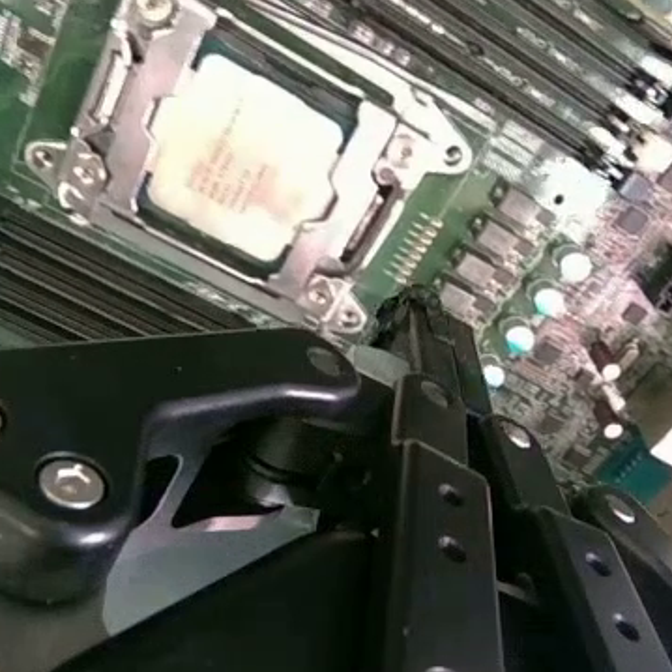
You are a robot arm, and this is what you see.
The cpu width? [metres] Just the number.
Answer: 0.049
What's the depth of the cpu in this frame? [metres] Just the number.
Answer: 0.190
